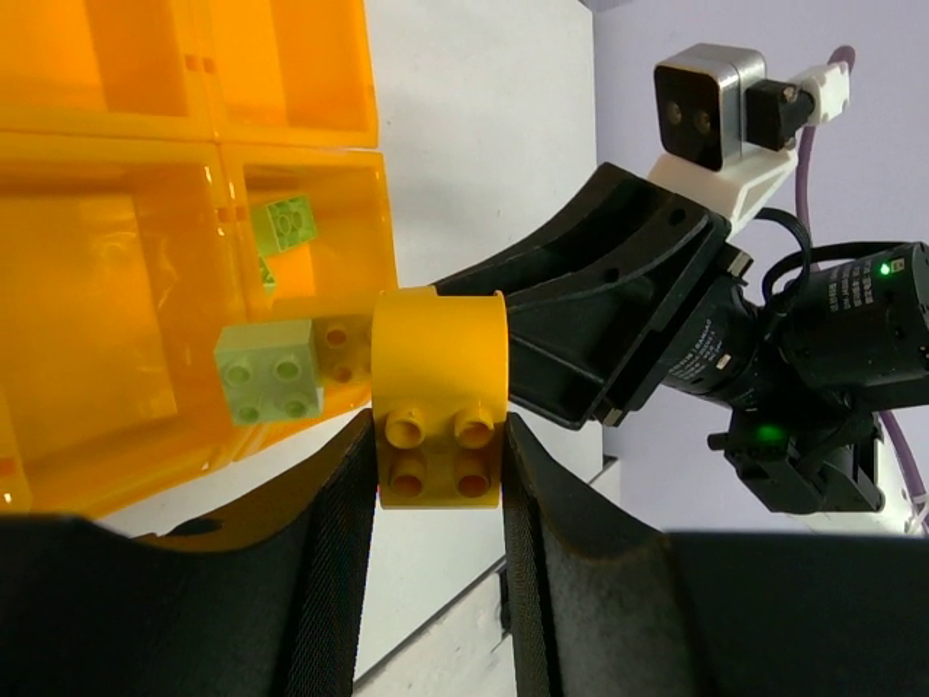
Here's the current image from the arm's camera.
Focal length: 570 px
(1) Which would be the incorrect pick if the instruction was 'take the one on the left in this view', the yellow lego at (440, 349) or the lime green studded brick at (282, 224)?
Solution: the yellow lego
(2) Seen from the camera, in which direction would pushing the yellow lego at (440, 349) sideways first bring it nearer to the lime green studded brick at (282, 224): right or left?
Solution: left
